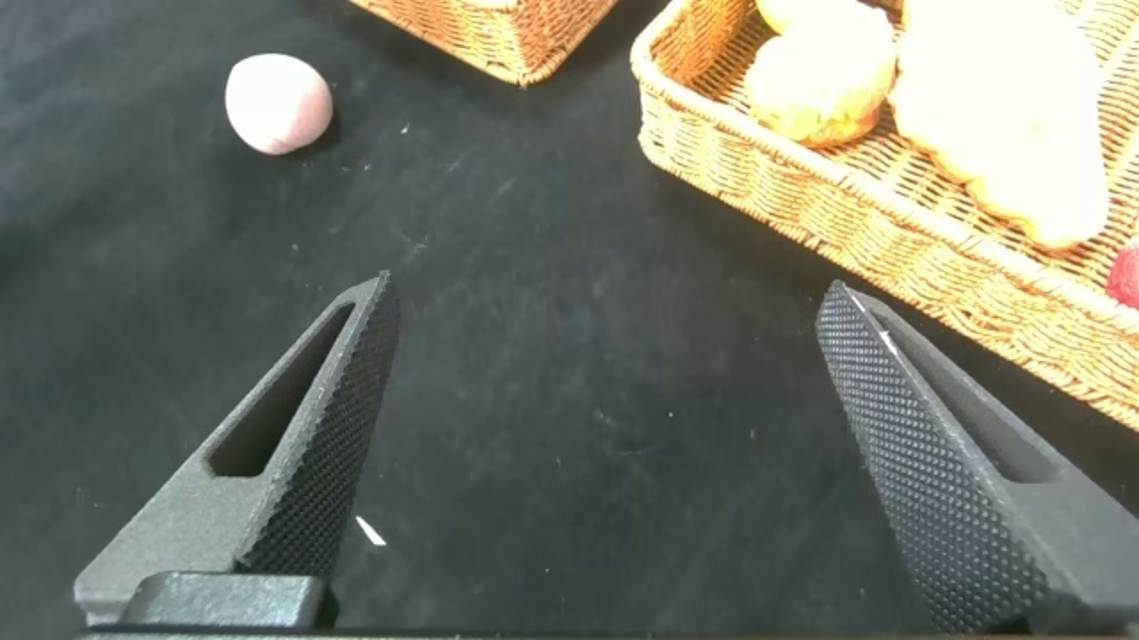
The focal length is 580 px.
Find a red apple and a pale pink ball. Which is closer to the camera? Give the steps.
Red apple: at (1125, 272), depth ≈ 24.0 cm
Pale pink ball: at (278, 96), depth ≈ 38.0 cm
Comparison: 24.0 < 38.0
Answer: red apple
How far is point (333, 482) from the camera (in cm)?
9.5
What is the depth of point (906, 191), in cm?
31.3
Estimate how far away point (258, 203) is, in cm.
40.3
